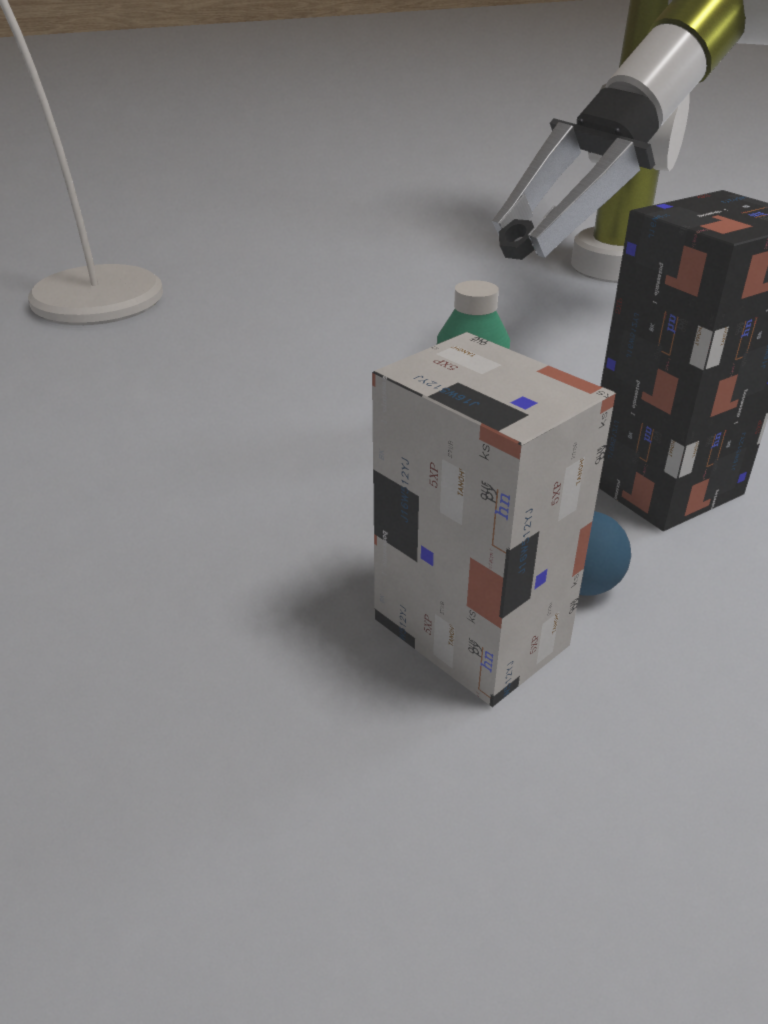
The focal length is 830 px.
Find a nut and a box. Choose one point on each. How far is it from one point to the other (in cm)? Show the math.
Nut: at (513, 233), depth ≈ 62.7 cm
Box: at (483, 507), depth ≈ 36.6 cm
Difference across the image ≈ 21.5 cm
Depth difference = 62.7 − 36.6 = 26.1 cm
Distance = √(difference across the image² + depth difference²) = √(21.5² + 26.1²) = 33.8 cm
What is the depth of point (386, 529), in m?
0.43
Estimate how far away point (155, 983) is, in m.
0.32
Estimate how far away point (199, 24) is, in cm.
295.7
